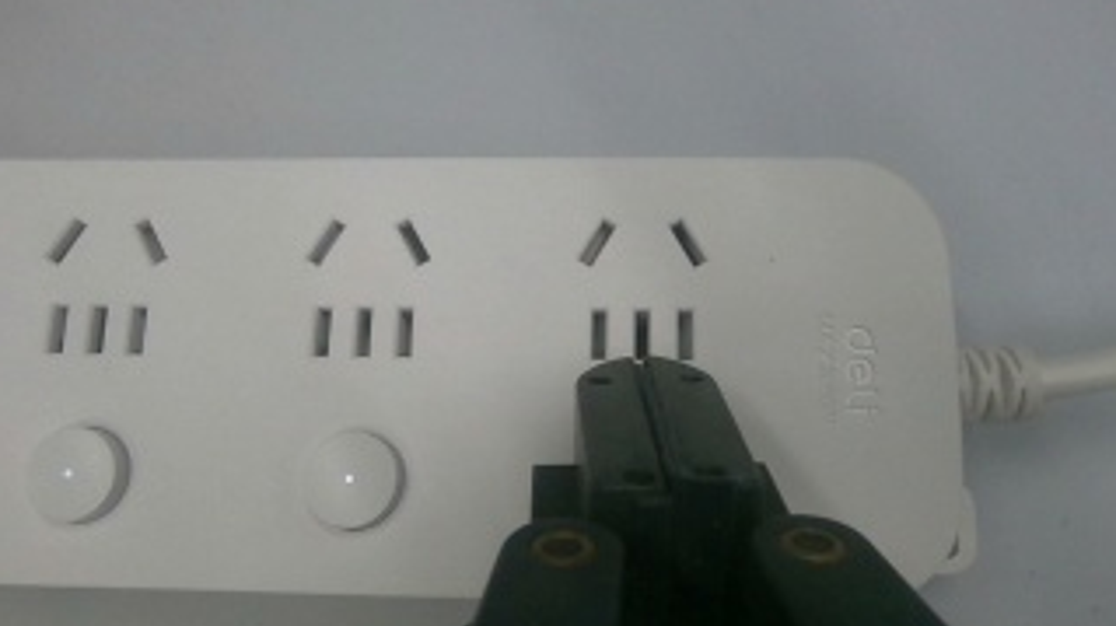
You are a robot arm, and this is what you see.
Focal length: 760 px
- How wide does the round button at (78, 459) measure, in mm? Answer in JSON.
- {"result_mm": 15}
